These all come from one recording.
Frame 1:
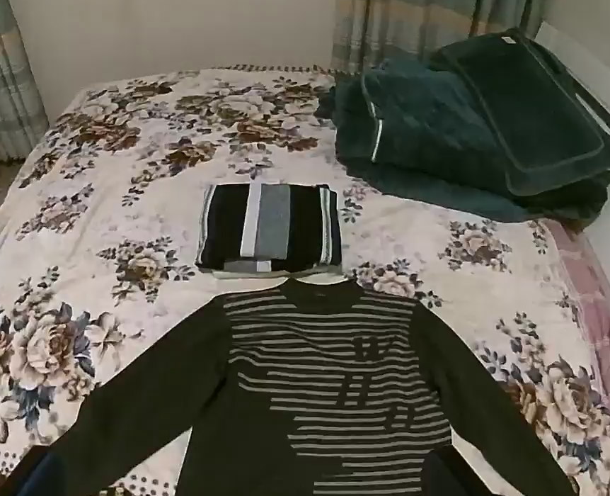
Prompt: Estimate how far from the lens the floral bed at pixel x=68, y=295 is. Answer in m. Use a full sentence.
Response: The floral bed at pixel x=68, y=295 lies at roughly 0.814 metres from the camera.

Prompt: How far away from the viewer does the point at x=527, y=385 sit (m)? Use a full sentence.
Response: The point at x=527, y=385 appears at a camera distance of 0.757 metres.

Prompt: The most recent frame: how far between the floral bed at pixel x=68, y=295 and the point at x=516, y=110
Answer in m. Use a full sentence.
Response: Between the floral bed at pixel x=68, y=295 and the point at x=516, y=110, the distance is 1.190 metres.

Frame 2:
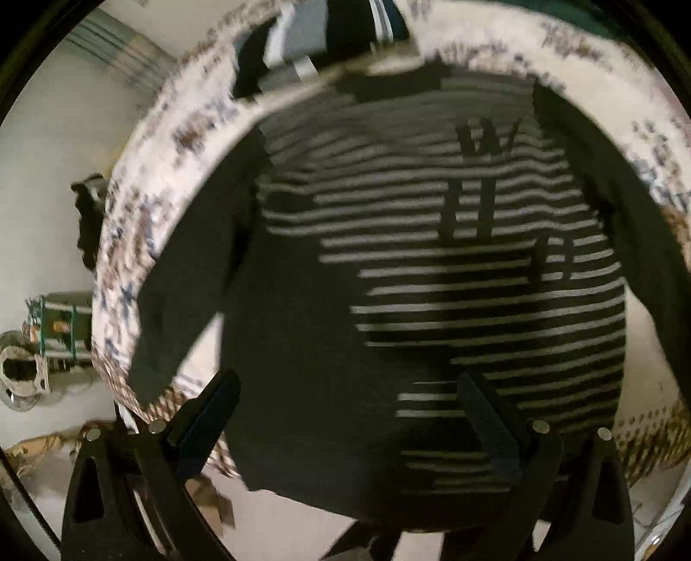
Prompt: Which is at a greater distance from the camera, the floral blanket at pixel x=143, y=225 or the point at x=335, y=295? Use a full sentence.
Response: When the floral blanket at pixel x=143, y=225 and the point at x=335, y=295 are compared by camera distance, the farther is the floral blanket at pixel x=143, y=225.

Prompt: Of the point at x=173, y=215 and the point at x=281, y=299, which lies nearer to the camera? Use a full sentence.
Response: Of the point at x=173, y=215 and the point at x=281, y=299, the lower depth value goes to the point at x=281, y=299.

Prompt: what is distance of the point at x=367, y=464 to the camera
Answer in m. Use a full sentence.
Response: From where the picture was taken, the point at x=367, y=464 is about 0.217 metres away.

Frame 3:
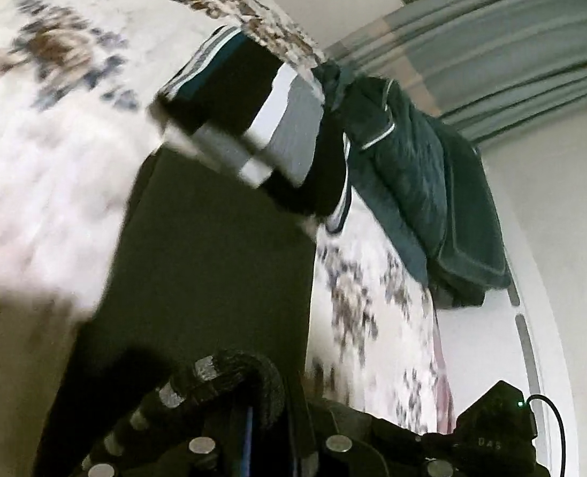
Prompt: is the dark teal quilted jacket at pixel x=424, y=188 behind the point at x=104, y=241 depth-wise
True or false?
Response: True.

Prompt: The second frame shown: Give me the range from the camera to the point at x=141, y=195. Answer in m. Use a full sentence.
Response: The camera's distance to the point at x=141, y=195 comes out to 0.423 metres.

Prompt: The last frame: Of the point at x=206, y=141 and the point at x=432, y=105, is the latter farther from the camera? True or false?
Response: True.

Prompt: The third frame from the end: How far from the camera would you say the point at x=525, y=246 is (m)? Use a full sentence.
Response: The depth of the point at x=525, y=246 is 1.018 metres.

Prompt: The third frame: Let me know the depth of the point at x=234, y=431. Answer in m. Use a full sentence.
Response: The camera's distance to the point at x=234, y=431 comes out to 0.076 metres.

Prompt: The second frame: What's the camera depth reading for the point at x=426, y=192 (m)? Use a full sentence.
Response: From the lens, the point at x=426, y=192 is about 0.230 metres away.

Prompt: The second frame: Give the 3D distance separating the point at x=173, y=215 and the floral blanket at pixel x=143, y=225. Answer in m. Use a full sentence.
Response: A string stretched from the point at x=173, y=215 to the floral blanket at pixel x=143, y=225 would measure 0.124 metres.

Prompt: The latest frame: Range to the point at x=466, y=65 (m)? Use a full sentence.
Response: Relative to the camera, the point at x=466, y=65 sits at a depth of 1.236 metres.

